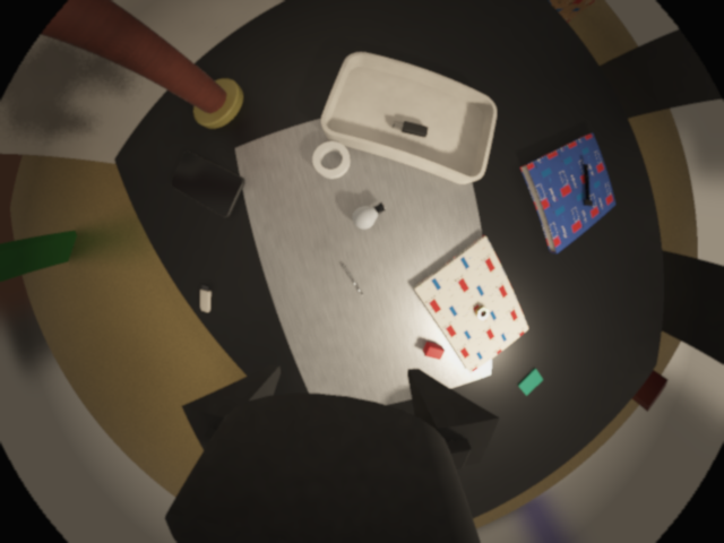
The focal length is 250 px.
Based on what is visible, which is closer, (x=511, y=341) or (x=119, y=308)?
(x=511, y=341)

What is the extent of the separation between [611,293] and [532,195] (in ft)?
1.22

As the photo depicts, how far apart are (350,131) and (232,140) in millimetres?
189

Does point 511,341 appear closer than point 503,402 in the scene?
Yes

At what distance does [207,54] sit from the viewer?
27.7cm

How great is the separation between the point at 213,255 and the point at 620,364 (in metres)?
1.12

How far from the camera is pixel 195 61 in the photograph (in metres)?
0.28

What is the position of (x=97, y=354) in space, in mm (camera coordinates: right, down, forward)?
(-2550, 803, 1313)

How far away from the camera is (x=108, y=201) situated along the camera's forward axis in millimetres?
1050

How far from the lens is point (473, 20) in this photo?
26.8 centimetres

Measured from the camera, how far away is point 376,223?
0.35 metres

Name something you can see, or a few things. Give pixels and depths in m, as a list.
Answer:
- tray (414, 101): 0.311 m
- bulb (367, 215): 0.321 m
- nut (484, 313): 0.367 m
- block (433, 351): 0.375 m
- plug (411, 128): 0.309 m
- book (463, 298): 0.366 m

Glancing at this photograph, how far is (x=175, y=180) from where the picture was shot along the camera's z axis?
321mm

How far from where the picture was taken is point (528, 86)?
0.30 meters

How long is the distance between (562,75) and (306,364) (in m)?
0.79

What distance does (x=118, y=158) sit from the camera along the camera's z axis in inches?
12.16

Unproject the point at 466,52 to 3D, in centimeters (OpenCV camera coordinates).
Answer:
(18.4, -38.5, 28.9)
